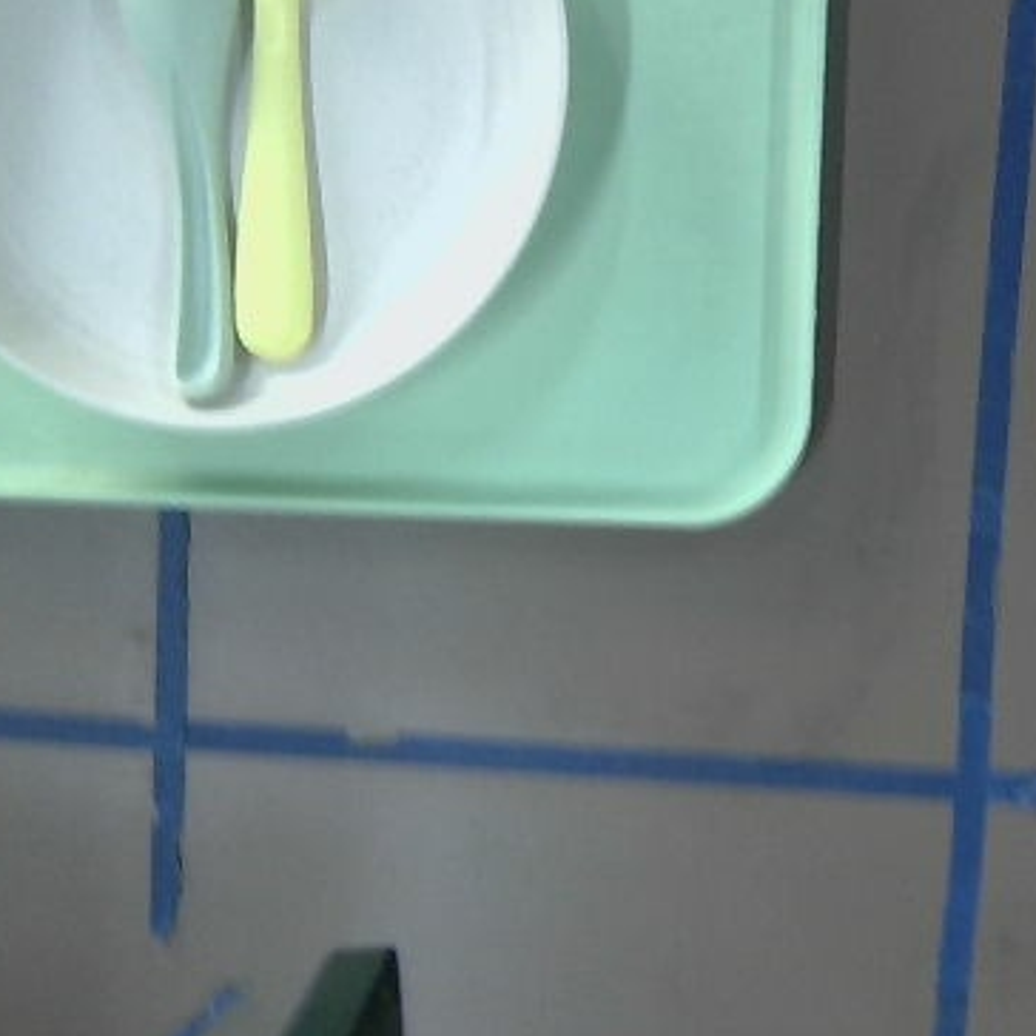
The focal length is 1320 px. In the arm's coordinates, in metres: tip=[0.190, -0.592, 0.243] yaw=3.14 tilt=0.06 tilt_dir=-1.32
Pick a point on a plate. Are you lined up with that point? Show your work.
Plate: pixel (12, 135)
Going straight down, the gripper lands at: (757, 650)
Gap right in the image ≈ -0.213 m
Gap up in the image ≈ 0.158 m
Image right, in the arm's axes = (cos(yaw), sin(yaw)) = (cos(3.14), sin(3.14)) = (-1.000, 0.002)
Image up, in the arm's axes = (-sin(yaw), cos(yaw)) = (-0.002, -1.000)
Move = gap right × image right + gap up × image up = -0.213 × (-1.000, 0.002) + 0.158 × (-0.002, -1.000) = (0.213, -0.158) m
Target = tip + move = (0.190, -0.592) + (0.213, -0.158) = (0.403, -0.750) m
Length of the move = √(0.213² + (-0.158)²) = 0.265 m
Lined up (within 0.02 m)? 0.265 ≥ 0.02, so no
